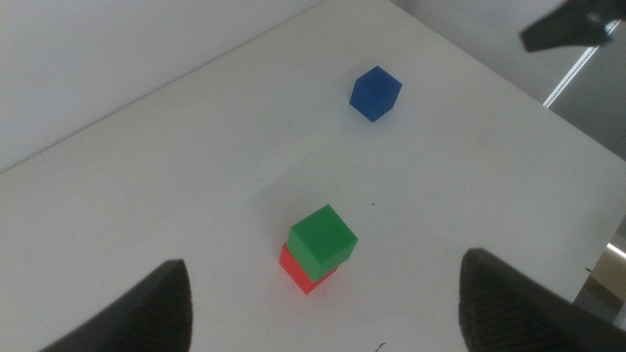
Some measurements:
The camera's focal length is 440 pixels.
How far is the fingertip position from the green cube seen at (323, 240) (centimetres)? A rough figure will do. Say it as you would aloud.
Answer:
thirty-two centimetres
